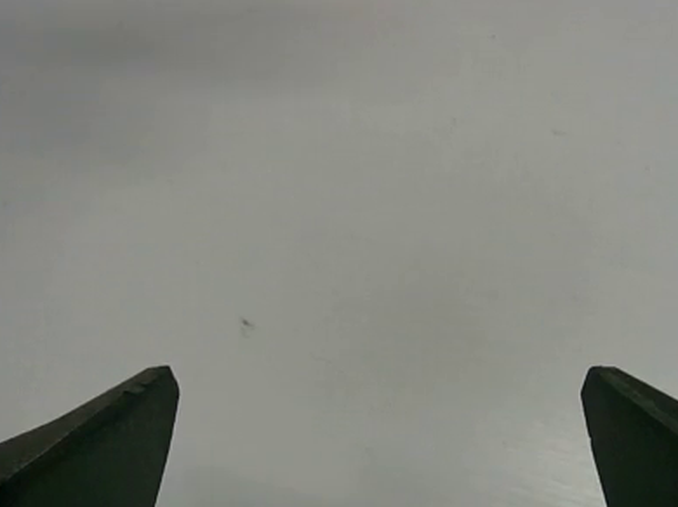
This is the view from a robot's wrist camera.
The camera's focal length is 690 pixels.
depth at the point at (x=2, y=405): 16.2 inches.
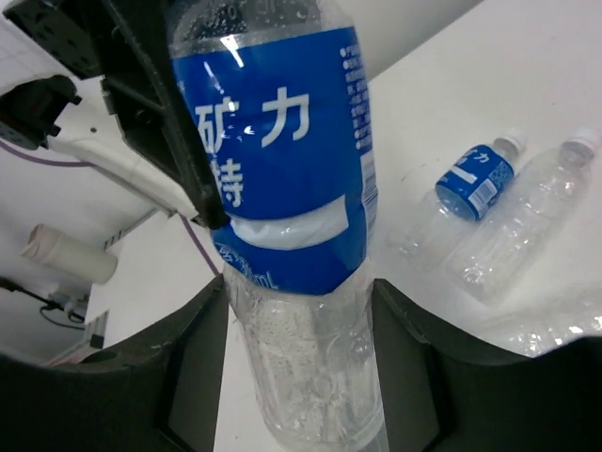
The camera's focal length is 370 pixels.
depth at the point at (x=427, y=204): 19.9 inches.
